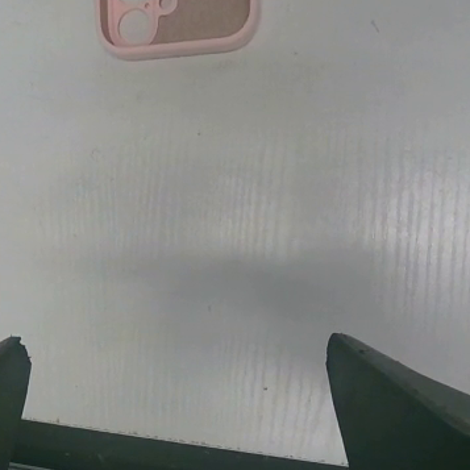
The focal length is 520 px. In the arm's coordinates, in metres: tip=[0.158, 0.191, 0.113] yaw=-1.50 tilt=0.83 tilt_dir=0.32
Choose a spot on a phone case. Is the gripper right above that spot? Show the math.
Phone case: at (190, 9)
Where the gripper would land: (235, 305)
Gap right in the picture ≈ -0.019 m
Gap up in the picture ≈ 0.137 m
Picture right, in the arm's axes = (cos(yaw), sin(yaw)) = (cos(-1.50), sin(-1.50)) = (0.071, -0.997)
Picture up, in the arm's axes = (-sin(yaw), cos(yaw)) = (0.997, 0.071)
Move = gap right · picture right + gap up · picture up = -0.019 · (0.071, -0.997) + 0.137 · (0.997, 0.071) = (0.135, 0.029) m
New position = tip + move = (0.158, 0.191) + (0.135, 0.029) = (0.293, 0.220) m
Length of the move = √(0.135² + 0.029²) = 0.138 m
Lined up (within 0.02 m)? 0.138 ≥ 0.02, so no
